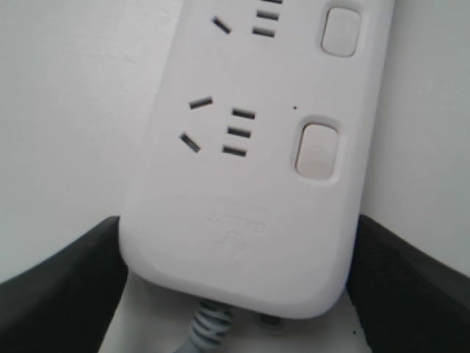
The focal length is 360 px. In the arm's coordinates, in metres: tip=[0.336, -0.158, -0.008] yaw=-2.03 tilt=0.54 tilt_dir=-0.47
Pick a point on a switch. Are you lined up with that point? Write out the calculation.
Switch: pixel (317, 151)
Spot straight below the gripper: (238, 256)
Error right in the picture: about 0.024 m
Error up in the picture: about 0.033 m
Picture right, in the arm's axes = (cos(yaw), sin(yaw)) = (cos(-2.03), sin(-2.03)) = (-0.443, -0.896)
Picture up, in the arm's axes = (-sin(yaw), cos(yaw)) = (0.896, -0.443)
Move = error right * picture right + error up * picture up = 0.024 * (-0.443, -0.896) + 0.033 * (0.896, -0.443) = (0.019, -0.036) m
Target = tip + move = (0.336, -0.158) + (0.019, -0.036) = (0.355, -0.194) m
Length of the move = sqrt(0.019^2 + (-0.036)^2) = 0.041 m
Lined up (within 0.02 m)? 0.041 >= 0.02, so no
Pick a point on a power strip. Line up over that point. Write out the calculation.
Power strip: pixel (242, 184)
Spot straight below the gripper: (238, 256)
Error right in the picture: about 0.001 m
Error up in the picture: about 0.021 m
Picture right, in the arm's axes = (cos(yaw), sin(yaw)) = (cos(-2.03), sin(-2.03)) = (-0.443, -0.896)
Picture up, in the arm's axes = (-sin(yaw), cos(yaw)) = (0.896, -0.443)
Move = error right * picture right + error up * picture up = 0.001 * (-0.443, -0.896) + 0.021 * (0.896, -0.443) = (0.018, -0.010) m
Target = tip + move = (0.336, -0.158) + (0.018, -0.010) = (0.354, -0.168) m
Length of the move = sqrt(0.018^2 + (-0.010)^2) = 0.021 m
Lined up to begin with (within 0.02 m)? 0.021 >= 0.02, so no
